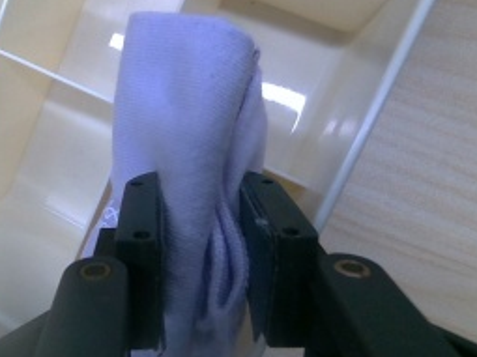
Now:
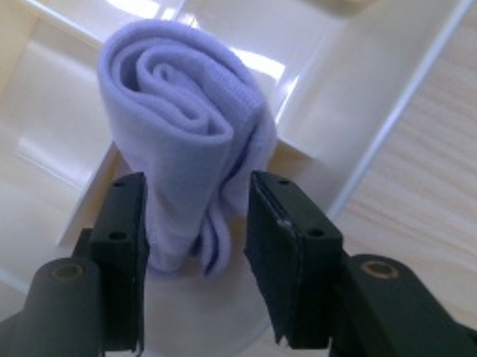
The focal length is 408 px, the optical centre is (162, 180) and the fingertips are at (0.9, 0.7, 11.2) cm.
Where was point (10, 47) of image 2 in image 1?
[27, 107]
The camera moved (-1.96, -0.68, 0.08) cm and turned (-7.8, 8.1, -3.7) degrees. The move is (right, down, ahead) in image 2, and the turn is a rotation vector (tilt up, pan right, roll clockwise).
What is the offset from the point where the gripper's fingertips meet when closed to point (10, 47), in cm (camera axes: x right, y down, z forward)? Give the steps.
In image 1: (27, 107)
Lens distortion: small
With the camera's turn undone = (27, 107) rotated by (7.8, -8.1, 3.7) degrees = (-40, 30)
Disparity in x = -40 - 10 = -50 px
Pixels from centre = -40 - 162 = -202 px
Depth = (focal length * move right - pixels from centre * move ahead) / disparity = (408 * (-1.96) - (-202) * 0.08) / (-50) = (-799.68 - (-16.16)) / (-50) = -783.52 / (-50) = 15.7 cm
Right of the camera = (x - centre x) * depth / focal length = (10 - 162) * 15.7 / 408 = -5.8 cm
Down from the camera = (y - centre y) * depth / focal length = (47 - 180) * 15.7 / 408 = -5.1 cm
Offset = (right, down, depth) - fingertips = (-5.8, -5.1, 15.7) - (0.9, 0.7, 11.2) = (-6.7, -5.8, 4.5) cm
Between the fingers? no
